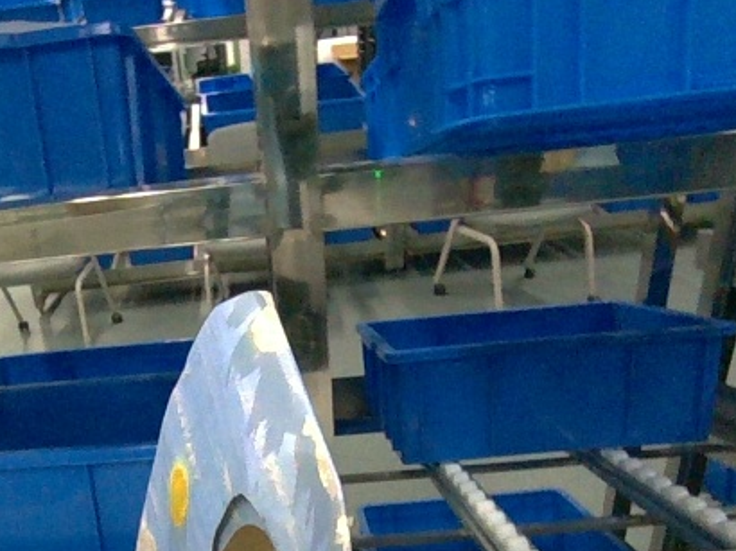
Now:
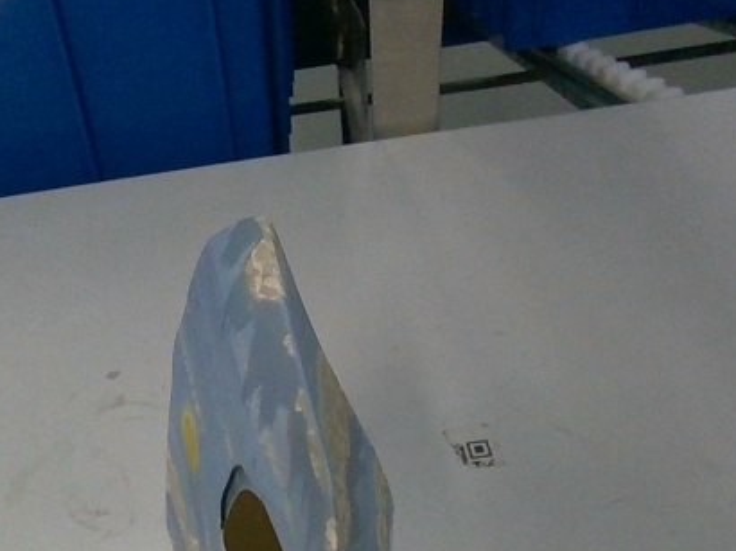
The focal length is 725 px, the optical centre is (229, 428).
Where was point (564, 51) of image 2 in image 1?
[444, 462]
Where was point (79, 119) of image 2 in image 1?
[97, 547]
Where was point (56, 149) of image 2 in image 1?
out of view
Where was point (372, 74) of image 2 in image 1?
hidden
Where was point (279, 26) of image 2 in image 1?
hidden
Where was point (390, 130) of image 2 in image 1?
out of view
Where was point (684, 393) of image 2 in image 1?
out of view
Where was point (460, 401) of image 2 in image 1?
out of view
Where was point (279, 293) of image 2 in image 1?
moved
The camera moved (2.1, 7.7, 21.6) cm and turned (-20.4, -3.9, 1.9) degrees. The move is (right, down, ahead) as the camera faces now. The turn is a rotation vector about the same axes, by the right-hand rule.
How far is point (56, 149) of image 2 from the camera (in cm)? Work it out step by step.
Same point in image 1: out of view, so can't triangulate
Estimated depth ~ 50.6 cm
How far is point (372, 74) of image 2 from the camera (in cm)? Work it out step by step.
Same point in image 1: hidden, so can't triangulate
Estimated depth ~ 40.6 cm
